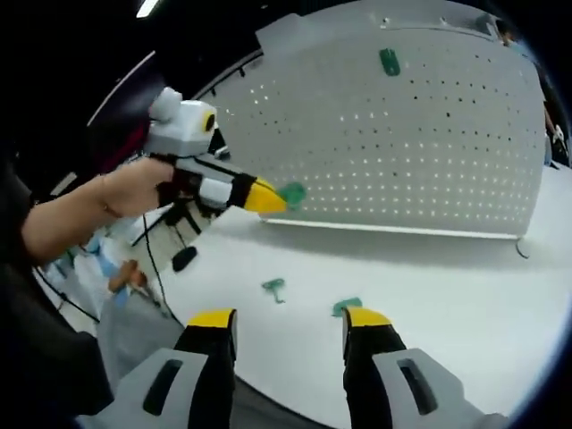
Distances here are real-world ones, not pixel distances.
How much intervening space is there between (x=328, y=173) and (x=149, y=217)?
0.832 meters

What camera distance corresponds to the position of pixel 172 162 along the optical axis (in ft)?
0.550

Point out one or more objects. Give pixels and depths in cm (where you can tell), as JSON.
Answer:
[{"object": "upright pegboard", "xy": [410, 134], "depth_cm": 22.8}, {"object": "white table", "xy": [465, 295]}]

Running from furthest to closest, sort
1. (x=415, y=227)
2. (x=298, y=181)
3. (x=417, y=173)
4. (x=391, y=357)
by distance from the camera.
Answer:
(x=298, y=181)
(x=415, y=227)
(x=417, y=173)
(x=391, y=357)

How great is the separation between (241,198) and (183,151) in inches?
3.20

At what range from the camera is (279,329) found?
0.860ft

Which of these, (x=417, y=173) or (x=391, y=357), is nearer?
(x=391, y=357)

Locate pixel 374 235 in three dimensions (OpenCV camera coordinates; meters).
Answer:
(0.174, 0.030, 0.363)

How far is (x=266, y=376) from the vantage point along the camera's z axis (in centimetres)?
19.7

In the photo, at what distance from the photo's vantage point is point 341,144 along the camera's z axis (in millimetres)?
302

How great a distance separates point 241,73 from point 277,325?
435.9 cm

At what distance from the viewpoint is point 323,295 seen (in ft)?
0.958

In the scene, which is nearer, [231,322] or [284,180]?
[231,322]

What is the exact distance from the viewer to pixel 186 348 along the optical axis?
55 mm

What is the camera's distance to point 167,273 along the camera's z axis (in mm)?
489

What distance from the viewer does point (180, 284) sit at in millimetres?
425

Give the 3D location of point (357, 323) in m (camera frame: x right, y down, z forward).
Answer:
(0.033, 0.050, 0.078)

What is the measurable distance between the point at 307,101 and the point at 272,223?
33.9 centimetres
